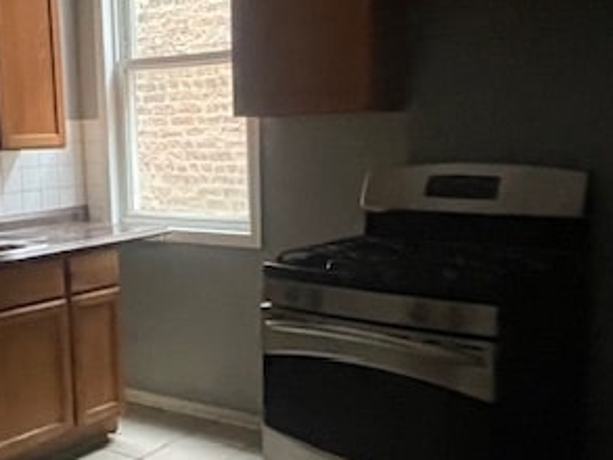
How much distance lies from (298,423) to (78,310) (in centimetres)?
117

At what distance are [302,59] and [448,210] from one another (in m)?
0.72

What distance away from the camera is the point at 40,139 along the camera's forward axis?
3.62 meters

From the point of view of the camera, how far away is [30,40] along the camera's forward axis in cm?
356

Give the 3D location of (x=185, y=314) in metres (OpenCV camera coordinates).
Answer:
(-0.55, 0.38, 3.95)

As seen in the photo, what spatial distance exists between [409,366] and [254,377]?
1.46 metres

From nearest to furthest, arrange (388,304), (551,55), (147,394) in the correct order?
(388,304) → (551,55) → (147,394)

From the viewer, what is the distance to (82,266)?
341 cm

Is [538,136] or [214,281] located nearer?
[538,136]

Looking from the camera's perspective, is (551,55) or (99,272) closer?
(551,55)

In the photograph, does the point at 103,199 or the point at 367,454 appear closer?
the point at 367,454

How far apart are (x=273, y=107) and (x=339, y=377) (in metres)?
1.10

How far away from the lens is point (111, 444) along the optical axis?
3607 mm

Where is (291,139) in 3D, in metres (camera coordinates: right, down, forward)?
(-0.06, -0.36, 3.50)

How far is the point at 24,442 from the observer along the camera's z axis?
10.4 ft

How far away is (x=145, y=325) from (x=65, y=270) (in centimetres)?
83

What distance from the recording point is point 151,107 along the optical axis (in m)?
4.05

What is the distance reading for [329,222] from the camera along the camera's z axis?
11.4ft

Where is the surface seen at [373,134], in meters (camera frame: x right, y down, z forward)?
(0.24, -0.35, 3.31)

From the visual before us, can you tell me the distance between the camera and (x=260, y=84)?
322 cm

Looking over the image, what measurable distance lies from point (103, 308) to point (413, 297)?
1.57 m

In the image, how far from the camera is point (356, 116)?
3333 mm

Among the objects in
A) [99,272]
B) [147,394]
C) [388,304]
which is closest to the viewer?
[388,304]
